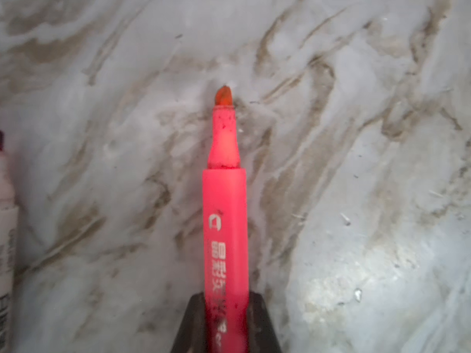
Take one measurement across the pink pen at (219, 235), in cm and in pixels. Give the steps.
Actual size ≈ 1.4 cm
Edge pixels: (203, 236), (247, 235)
Size in pixels = sqrt((247 - 203)^2 + (236 - 235)^2) = 44 px
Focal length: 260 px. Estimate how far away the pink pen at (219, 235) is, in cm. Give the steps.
Depth = focal length * actual size / size in pixels = 260 * 1.4 / 44 = 8.3 cm
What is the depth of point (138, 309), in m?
0.098
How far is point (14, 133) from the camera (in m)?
0.095
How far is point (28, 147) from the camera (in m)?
0.096
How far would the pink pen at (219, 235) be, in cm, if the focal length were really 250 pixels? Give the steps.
Depth = focal length * actual size / size in pixels = 250 * 1.4 / 44 = 8.0 cm
